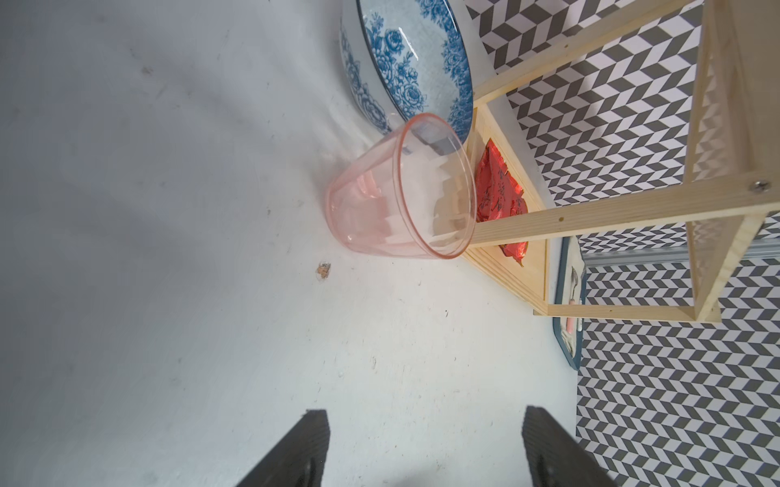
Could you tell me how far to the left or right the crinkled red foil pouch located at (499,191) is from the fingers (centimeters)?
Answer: 9.6 right
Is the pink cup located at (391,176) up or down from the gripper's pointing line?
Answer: up
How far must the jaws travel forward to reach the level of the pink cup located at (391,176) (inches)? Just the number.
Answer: 2.6
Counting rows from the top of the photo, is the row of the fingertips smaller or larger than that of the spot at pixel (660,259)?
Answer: Larger.
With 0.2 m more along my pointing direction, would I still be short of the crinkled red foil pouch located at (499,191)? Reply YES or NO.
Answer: YES.
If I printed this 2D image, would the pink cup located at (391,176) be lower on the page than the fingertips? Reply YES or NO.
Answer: NO.
